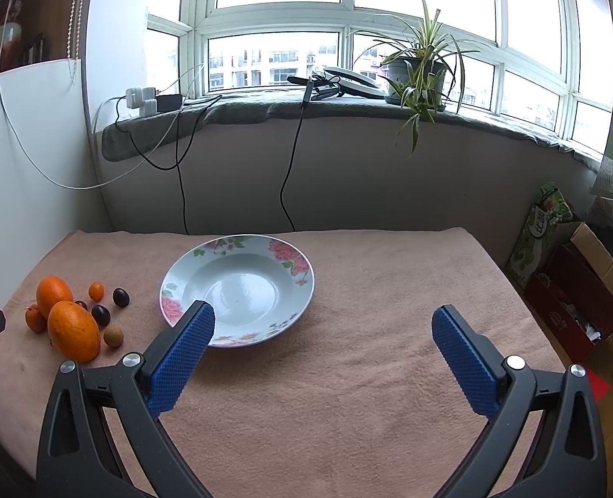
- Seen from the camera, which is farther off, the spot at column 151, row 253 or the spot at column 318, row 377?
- the spot at column 151, row 253
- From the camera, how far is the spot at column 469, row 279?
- 315 mm
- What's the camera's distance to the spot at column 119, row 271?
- 334 mm
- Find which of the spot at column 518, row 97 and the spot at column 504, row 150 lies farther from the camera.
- the spot at column 518, row 97
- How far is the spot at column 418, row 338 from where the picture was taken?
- 249 mm
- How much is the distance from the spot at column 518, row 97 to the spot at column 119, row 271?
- 1975 mm
